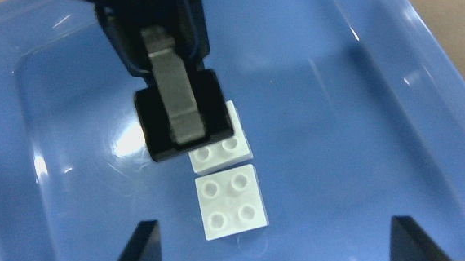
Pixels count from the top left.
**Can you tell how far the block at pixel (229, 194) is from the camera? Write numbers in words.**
nineteen centimetres

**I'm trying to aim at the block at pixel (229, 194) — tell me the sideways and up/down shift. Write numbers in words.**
left by two centimetres / up by zero centimetres

